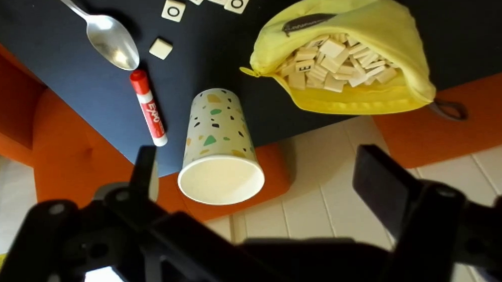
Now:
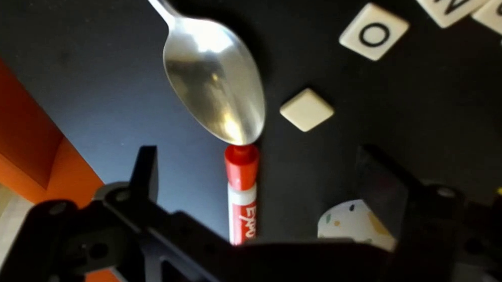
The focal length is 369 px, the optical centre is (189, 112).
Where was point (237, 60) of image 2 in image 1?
[119, 31]
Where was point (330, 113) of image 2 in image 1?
[171, 48]
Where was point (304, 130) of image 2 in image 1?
[163, 58]
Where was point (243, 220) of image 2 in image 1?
[149, 112]
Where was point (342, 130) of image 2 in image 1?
[180, 55]
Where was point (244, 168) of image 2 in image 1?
[140, 81]
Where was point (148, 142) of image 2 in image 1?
[91, 79]
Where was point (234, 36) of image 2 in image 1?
[115, 20]
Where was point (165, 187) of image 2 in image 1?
[107, 104]
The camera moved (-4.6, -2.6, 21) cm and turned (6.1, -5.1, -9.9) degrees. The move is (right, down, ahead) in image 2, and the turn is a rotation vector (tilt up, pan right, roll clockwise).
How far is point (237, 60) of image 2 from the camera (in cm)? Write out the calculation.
Match in image 1: (119, 31)
Lens distortion: small
With the camera's turn undone = (119, 31) rotated by (-6.1, 5.1, 9.9) degrees = (165, 64)
Shift in x = 165 - 237 = -72 px
Pixels from centre = 165 - 189 = -24 px
Depth = (focal length × move right - pixels from centre × move ahead) / shift = (369 × (-4.6) - (-24) × 21) / (-72) = (-1697.4 - (-504)) / (-72) = -1193.4 / (-72) = 16.6 cm
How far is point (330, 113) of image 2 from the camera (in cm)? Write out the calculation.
Match in image 1: (171, 48)
Lens distortion: small
With the camera's turn undone = (171, 48) rotated by (-6.1, 5.1, 9.9) degrees = (212, 88)
Shift in x = 212 - 330 = -118 px
Pixels from centre = 212 - 189 = 23 px
Depth = (focal length × move right - pixels from centre × move ahead) / shift = (369 × (-4.6) - 23 × 21) / (-118) = (-1697.4 - 483) / (-118) = -2180.4 / (-118) = 18.5 cm
